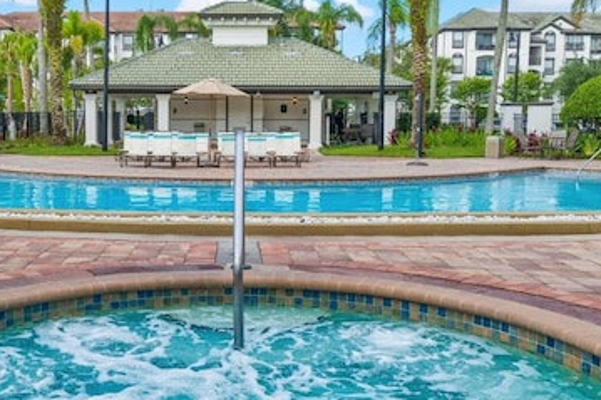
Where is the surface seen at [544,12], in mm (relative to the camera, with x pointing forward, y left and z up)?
(80659, -26650, 20570)

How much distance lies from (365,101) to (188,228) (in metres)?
25.9

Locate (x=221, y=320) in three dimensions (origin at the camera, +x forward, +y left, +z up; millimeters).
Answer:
(5903, 650, -988)

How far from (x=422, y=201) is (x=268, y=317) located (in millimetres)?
9024

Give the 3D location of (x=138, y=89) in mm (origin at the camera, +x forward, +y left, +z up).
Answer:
(27615, 6334, 4305)

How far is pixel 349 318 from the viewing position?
593 cm

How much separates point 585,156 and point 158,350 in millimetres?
21209

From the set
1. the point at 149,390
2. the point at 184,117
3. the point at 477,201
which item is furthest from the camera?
the point at 184,117

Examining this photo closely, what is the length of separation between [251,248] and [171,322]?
6.31 ft

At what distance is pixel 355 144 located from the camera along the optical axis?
3033 cm

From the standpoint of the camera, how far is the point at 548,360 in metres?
4.92

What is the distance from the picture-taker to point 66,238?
8.06m

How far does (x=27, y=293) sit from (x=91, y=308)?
0.54 meters

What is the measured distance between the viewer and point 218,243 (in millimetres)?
7954

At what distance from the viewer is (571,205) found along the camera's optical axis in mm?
14409

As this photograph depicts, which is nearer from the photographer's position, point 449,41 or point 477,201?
point 477,201

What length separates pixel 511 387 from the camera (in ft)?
15.9

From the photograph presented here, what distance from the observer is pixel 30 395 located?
4.62 meters

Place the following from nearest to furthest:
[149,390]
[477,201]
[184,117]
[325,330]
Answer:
1. [149,390]
2. [325,330]
3. [477,201]
4. [184,117]

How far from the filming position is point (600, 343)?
4551 millimetres

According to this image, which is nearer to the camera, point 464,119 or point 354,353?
point 354,353

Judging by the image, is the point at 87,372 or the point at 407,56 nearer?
the point at 87,372

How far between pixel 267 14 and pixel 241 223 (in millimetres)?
27485
